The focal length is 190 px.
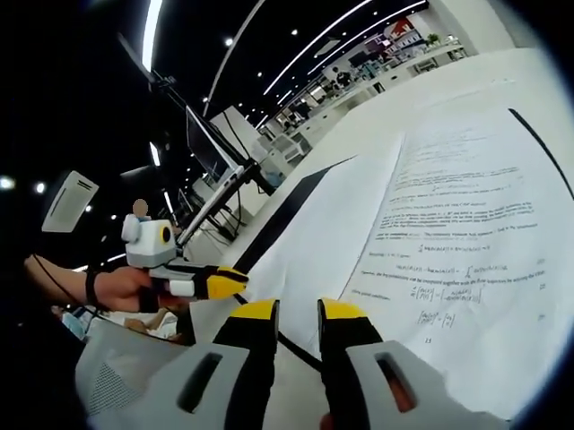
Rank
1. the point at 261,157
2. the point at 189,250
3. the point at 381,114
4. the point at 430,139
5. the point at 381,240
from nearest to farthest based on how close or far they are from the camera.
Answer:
1. the point at 381,240
2. the point at 430,139
3. the point at 381,114
4. the point at 189,250
5. the point at 261,157

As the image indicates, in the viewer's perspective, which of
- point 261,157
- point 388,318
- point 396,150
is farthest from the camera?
point 261,157

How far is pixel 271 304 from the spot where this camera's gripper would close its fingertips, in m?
0.035

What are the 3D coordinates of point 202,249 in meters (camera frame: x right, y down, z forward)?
(-0.863, 0.280, 1.607)

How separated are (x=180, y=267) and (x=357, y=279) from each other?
24.6 cm

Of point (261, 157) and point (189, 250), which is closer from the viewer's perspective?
point (189, 250)

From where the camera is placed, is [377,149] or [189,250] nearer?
[377,149]

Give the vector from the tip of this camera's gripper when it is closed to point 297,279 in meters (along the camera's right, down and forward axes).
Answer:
(-0.001, 0.000, 0.061)

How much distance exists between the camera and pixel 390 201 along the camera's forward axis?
6.62 inches

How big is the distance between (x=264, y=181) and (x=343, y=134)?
1.044 ft

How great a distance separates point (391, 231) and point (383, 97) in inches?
31.52

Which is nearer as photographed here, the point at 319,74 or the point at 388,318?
the point at 388,318

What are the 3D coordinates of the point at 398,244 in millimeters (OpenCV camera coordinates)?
(78, 18, 126)

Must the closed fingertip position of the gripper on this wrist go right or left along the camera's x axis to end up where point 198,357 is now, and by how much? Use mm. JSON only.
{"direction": "left", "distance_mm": 37}

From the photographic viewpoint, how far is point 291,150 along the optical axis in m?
3.148

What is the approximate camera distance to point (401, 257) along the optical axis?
0.116m

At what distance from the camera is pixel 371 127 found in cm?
41.4

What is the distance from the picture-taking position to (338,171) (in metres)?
0.342

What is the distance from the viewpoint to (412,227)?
4.94 inches

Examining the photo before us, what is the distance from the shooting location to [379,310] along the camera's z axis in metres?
0.099

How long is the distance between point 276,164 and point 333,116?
162.6 centimetres

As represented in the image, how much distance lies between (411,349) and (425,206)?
0.110 metres

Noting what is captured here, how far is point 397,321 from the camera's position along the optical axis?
8.5 centimetres

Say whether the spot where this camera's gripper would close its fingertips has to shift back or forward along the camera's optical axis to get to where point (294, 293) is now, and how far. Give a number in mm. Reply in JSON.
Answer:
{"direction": "forward", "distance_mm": 48}

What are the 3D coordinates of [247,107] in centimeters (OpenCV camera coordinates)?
(-134.6, -316.4, 458.0)

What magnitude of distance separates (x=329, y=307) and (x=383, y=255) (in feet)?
0.203

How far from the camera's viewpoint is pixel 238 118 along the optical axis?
4.207 metres
